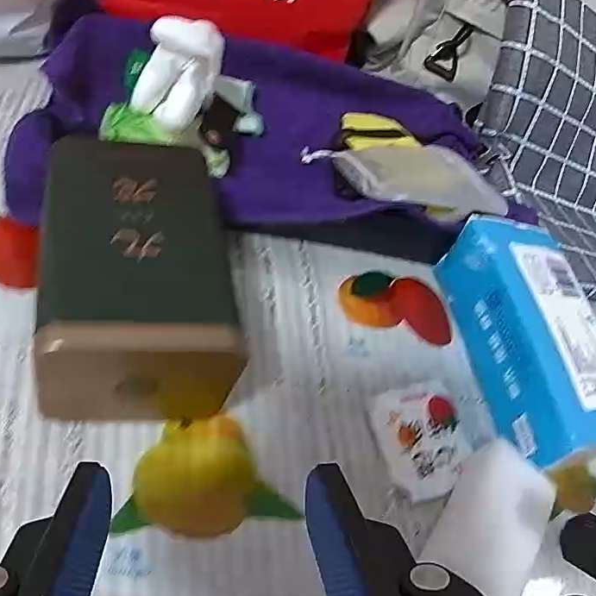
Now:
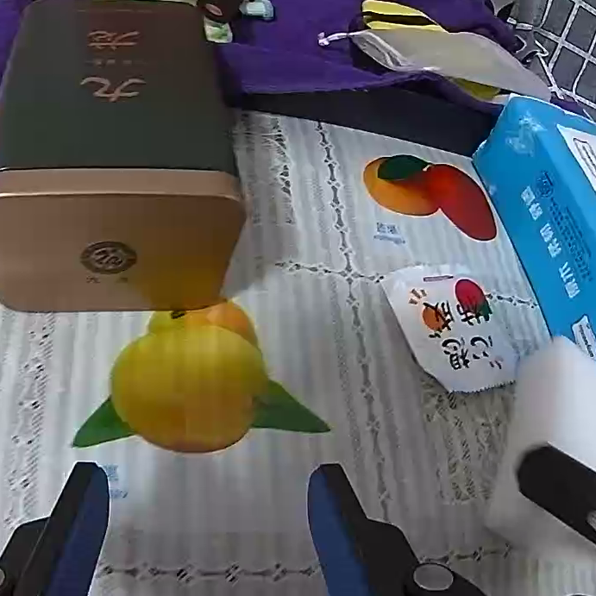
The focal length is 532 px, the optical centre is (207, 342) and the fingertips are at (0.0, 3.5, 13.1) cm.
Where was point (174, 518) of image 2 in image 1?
[187, 589]
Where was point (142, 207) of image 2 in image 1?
[167, 357]
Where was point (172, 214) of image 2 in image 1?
[189, 360]
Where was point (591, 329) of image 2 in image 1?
[528, 424]
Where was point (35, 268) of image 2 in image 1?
[74, 394]
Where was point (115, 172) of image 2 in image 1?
[146, 329]
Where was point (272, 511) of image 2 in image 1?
[263, 582]
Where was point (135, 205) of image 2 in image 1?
[162, 356]
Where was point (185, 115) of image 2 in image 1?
[198, 269]
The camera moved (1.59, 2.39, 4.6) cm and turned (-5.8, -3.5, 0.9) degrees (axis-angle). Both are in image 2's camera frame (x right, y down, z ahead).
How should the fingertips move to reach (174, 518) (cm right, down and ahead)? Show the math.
In image 1: (187, 589)
Lens distortion: significant, but it mostly cancels in the depth
With the camera's turn undone = (187, 589) rotated by (5.8, 3.5, -0.9) degrees = (223, 526)
Shift in x = 223 - 174 = 49 px
Pixels from centre = 223 - 207 = 16 px
Depth = (focal length · move right - pixels from centre · move ahead) / shift = (532 · 1.59 - 16 · 4.6) / 49 = (845.88 - 73.6) / 49 = 772.28 / 49 = 15.8 cm
Right of the camera ≈ -1.0 cm
Down from the camera ≈ 5.5 cm
Offset = (right, down, depth) - fingertips = (-1.0, 5.5, 15.8) - (0.0, 3.5, 13.1) = (-1.0, 2.0, 2.7) cm
Is that point where the fingertips would close? no
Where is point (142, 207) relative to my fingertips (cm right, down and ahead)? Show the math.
In image 1: (167, 357)
Lens distortion: small
With the camera's turn undone = (167, 357) rotated by (5.8, 3.5, -0.9) degrees = (199, 303)
Shift in y = 303 - 207 = 96 px
Pixels from centre = 303 - 342 = -39 px
Depth = (focal length · move down - pixels from centre · move ahead) / shift = (532 · 2.39 - (-39) · 4.6) / 96 = (1271.48 - (-179.4)) / 96 = 1450.88 / 96 = 15.1 cm
Right of the camera = (x - centre x) · depth / focal length = (142 - 207) · 15.1 / 532 = -1.8 cm
Down from the camera = (y - centre y) · depth / focal length = (207 - 342) · 15.1 / 532 = -3.8 cm
Offset = (right, down, depth) - fingertips = (-1.8, -3.8, 15.1) - (0.0, 3.5, 13.1) = (-1.8, -7.3, 2.0) cm
Is that point where the fingertips would close? no
